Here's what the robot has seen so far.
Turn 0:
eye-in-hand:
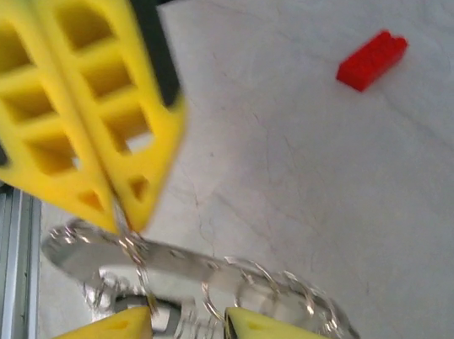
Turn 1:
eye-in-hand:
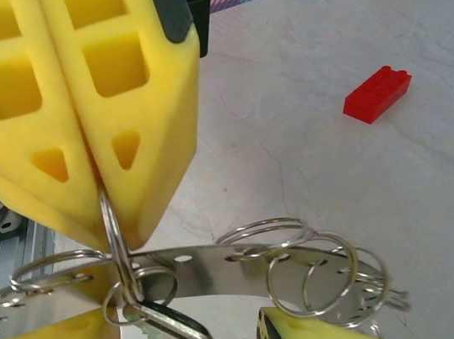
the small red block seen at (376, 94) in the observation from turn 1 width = 3.5 centimetres.
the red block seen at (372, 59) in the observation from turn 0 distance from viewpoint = 31.6 centimetres.
